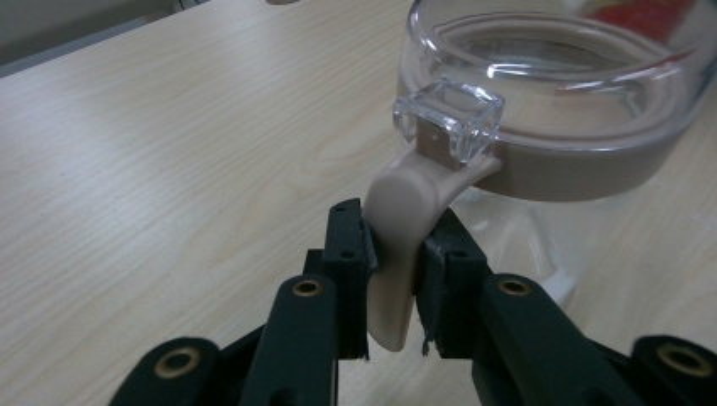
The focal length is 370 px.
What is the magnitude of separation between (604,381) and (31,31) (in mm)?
1455

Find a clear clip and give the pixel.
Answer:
[452, 115]

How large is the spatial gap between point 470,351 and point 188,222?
0.18 meters

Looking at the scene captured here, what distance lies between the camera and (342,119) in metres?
0.26

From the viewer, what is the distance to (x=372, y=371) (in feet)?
0.48

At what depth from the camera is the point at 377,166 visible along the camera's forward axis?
0.736 ft

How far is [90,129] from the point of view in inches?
10.85

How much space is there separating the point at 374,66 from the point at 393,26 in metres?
0.08

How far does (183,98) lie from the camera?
0.30 meters

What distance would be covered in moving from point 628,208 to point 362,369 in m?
0.16

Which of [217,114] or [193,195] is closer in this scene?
[193,195]

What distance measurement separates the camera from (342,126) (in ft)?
0.84

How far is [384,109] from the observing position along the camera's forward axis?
265mm

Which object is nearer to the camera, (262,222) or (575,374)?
(575,374)

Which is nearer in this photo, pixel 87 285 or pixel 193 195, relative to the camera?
pixel 87 285

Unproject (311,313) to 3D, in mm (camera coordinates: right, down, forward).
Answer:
(-8, 19, 64)

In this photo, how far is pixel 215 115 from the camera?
27.6cm

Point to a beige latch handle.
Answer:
(405, 229)

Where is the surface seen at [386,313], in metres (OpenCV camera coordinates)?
(0.007, 0.027, 0.091)
